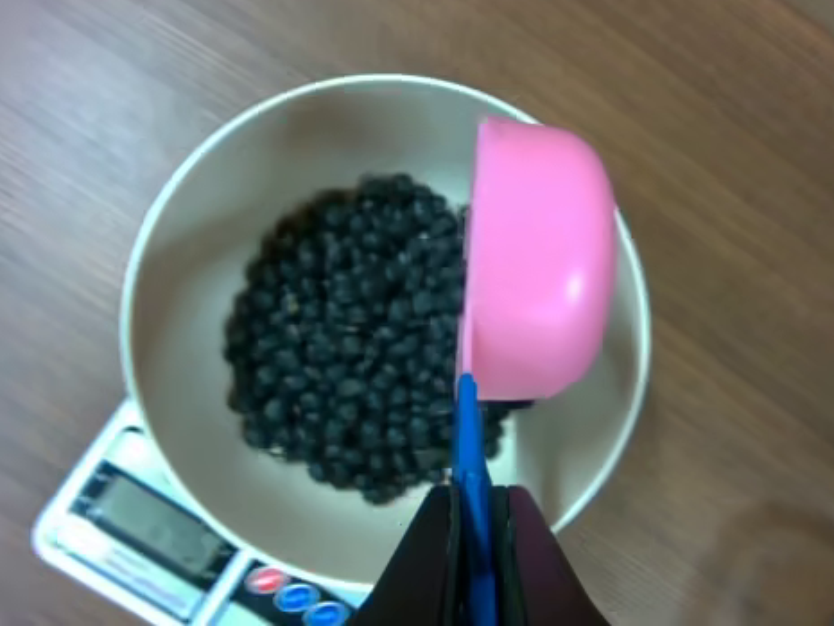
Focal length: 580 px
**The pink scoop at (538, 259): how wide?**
about 0.033m

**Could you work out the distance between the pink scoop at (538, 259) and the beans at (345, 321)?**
about 0.119m

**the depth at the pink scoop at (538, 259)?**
about 0.126m

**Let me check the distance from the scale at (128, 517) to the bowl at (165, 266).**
about 0.118m

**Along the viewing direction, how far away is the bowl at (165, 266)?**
about 0.186m

